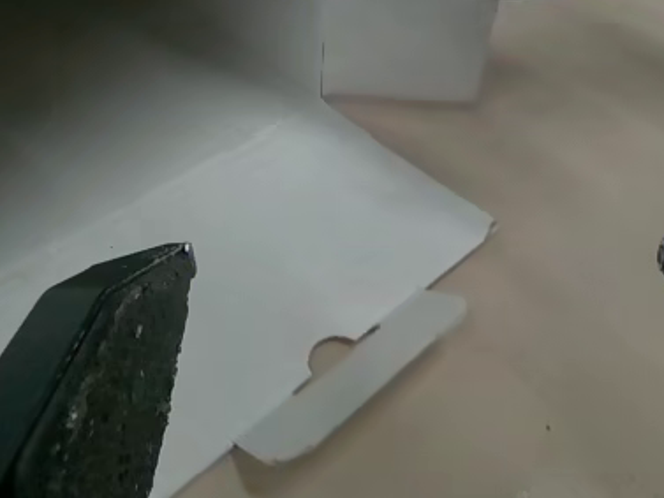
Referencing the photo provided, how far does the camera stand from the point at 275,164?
0.234 metres

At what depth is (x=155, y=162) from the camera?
0.231 m

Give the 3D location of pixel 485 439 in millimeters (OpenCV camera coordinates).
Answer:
(38, 47, 169)

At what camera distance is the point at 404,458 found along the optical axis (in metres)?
0.165

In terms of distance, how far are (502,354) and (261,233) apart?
0.261 feet

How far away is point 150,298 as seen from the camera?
3.41 inches

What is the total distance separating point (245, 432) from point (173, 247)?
0.081 metres

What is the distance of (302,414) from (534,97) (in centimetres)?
17.0

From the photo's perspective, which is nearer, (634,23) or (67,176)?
(67,176)

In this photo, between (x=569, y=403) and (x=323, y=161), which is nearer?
(x=569, y=403)

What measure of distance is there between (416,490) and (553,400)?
0.045 meters

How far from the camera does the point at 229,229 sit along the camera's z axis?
0.696 feet

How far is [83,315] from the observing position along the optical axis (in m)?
0.074

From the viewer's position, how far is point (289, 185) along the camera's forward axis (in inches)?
8.96

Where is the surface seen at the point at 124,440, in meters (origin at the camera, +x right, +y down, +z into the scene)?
(-0.022, 0.020, 0.077)

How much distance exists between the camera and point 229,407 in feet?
0.562

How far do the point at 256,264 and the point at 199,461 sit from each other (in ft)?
0.199

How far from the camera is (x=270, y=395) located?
174 millimetres

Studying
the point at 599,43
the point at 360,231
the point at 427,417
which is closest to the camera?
the point at 427,417

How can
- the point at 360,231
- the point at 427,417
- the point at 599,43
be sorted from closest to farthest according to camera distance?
the point at 427,417, the point at 360,231, the point at 599,43

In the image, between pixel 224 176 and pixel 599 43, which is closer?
pixel 224 176

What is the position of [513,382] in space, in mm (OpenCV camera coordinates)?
(48, 35, 180)

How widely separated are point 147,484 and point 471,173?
17.8 centimetres
